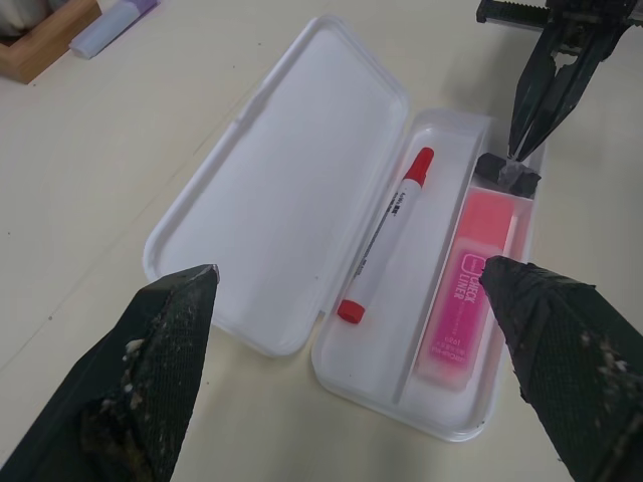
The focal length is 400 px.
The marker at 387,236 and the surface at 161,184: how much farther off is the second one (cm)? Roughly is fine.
The additional distance from the camera to the surface at 161,184, beyond the marker at 387,236, is 6 cm.

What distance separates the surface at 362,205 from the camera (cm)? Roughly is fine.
The camera is separated from the surface at 362,205 by 24 cm.

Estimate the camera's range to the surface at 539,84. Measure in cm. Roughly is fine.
The distance between the lens and the surface at 539,84 is 21 cm.

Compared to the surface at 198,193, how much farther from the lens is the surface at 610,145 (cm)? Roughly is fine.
The surface at 610,145 is farther from the camera than the surface at 198,193 by 7 cm.

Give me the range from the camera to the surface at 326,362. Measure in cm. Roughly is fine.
The surface at 326,362 appears at a camera distance of 20 cm.

